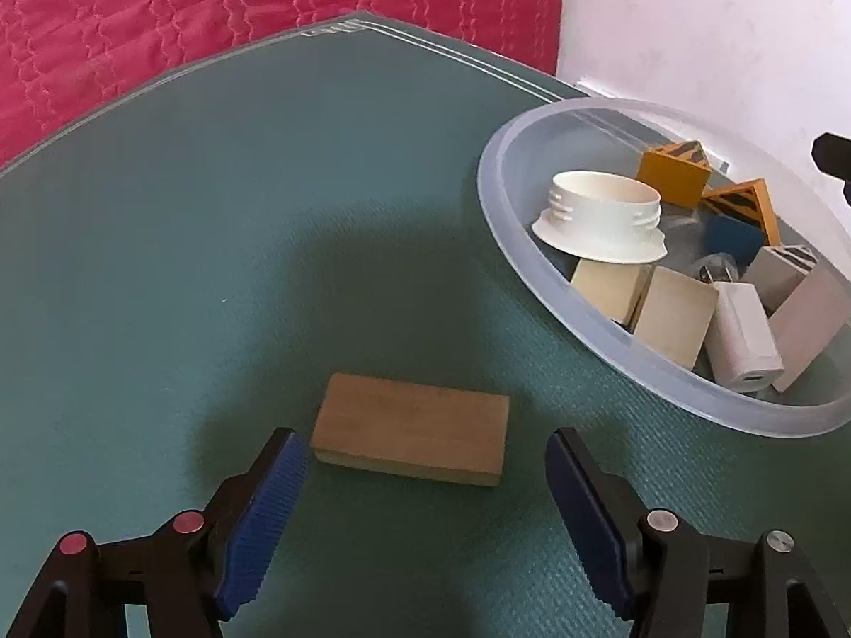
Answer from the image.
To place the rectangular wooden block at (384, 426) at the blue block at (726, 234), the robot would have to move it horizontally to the right in the image.
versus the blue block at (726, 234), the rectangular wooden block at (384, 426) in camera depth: closer
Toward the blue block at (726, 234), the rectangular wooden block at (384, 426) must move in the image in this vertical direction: up.
